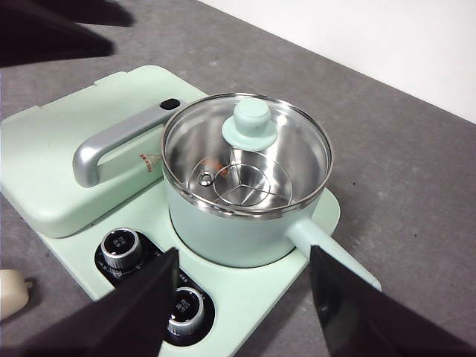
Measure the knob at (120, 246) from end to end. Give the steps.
Actual size ≈ 3.7 cm
Edges: (114, 230), (129, 267)
Size in pixels = sqrt((129 - 114)^2 + (267 - 230)^2) = 40 px
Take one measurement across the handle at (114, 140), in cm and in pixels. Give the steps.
Actual size ≈ 10.8 cm
Edges: (75, 176), (154, 105)
Size in pixels = sqrt((154 - 75)^2 + (176 - 105)^2) = 106 px
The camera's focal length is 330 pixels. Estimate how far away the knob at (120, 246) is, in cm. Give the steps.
Depth = focal length * actual size / size in pixels = 330 * 3.7 / 40 = 30.5 cm
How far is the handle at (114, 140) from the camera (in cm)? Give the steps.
Depth = focal length * actual size / size in pixels = 330 * 10.8 / 106 = 33.6 cm
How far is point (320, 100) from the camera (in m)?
0.625
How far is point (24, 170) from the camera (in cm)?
33.6
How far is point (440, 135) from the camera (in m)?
0.580
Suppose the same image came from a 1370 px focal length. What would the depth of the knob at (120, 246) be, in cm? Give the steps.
Depth = focal length * actual size / size in pixels = 1370 * 3.7 / 40 = 126.7 cm
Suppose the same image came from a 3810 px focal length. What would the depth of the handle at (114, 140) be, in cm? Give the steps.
Depth = focal length * actual size / size in pixels = 3810 * 10.8 / 106 = 388.2 cm
